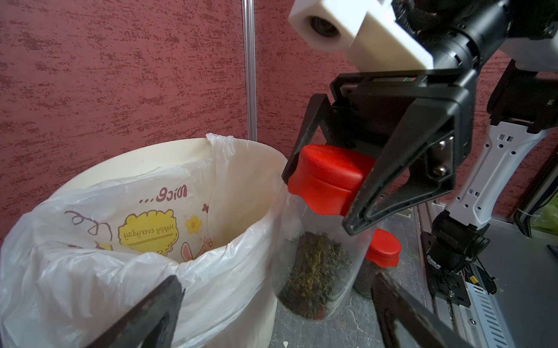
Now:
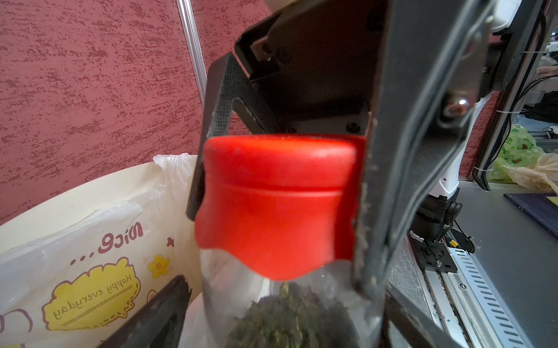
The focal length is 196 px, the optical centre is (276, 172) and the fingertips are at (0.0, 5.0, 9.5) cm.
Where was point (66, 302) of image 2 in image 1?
[132, 230]
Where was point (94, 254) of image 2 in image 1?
[153, 200]
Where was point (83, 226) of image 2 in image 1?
[151, 176]
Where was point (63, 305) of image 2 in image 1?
[129, 231]
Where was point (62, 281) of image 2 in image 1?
[132, 213]
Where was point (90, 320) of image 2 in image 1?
[144, 248]
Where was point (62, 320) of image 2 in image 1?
[128, 241]
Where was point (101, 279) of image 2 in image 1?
[154, 221]
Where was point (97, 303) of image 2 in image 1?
[149, 238]
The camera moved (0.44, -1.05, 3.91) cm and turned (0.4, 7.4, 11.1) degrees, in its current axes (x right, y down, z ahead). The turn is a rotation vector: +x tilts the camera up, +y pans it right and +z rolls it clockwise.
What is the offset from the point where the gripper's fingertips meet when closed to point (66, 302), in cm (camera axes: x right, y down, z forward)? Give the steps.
Same point in image 1: (132, 230)
Lens distortion: small
With the camera's turn undone = (132, 230) rotated by (-0.4, -7.4, -11.1) degrees = (105, 270)
Disparity in x = 105 − 66 = 39 px
Pixels from centre = 105 − 276 = -171 px
Depth = (focal length × move right − pixels from centre × move ahead) / disparity = (196 × 0.44 − (-171) × 3.91) / 39 = (86.24 − (-668.61)) / 39 = 754.85 / 39 = 19.4 cm
Right of the camera ≈ -20.9 cm
Down from the camera ≈ 12.2 cm
From the fingertips = (right, down, depth) − fingertips = (-20.9, 12.2, 19.4) − (0.0, 5.0, 9.5) = (-20.9, 7.2, 9.9) cm
Is that point where the fingertips would close? no
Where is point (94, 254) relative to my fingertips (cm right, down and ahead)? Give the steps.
Same point in image 1: (153, 200)
Lens distortion: small
With the camera's turn undone = (153, 200) rotated by (-0.4, -7.4, -11.1) degrees = (123, 232)
Disparity in x = 123 − 94 = 29 px
Pixels from centre = 123 − 276 = -153 px
Depth = (focal length × move right − pixels from centre × move ahead) / disparity = (196 × 0.44 − (-153) × 3.91) / 29 = (86.24 − (-598.23)) / 29 = 684.47 / 29 = 23.6 cm
Right of the camera ≈ -22.0 cm
Down from the camera ≈ 9.3 cm
From the fingertips = (right, down, depth) − fingertips = (-22.0, 9.3, 23.6) − (0.0, 5.0, 9.5) = (-22.0, 4.3, 14.1) cm
Is that point where the fingertips would close? no
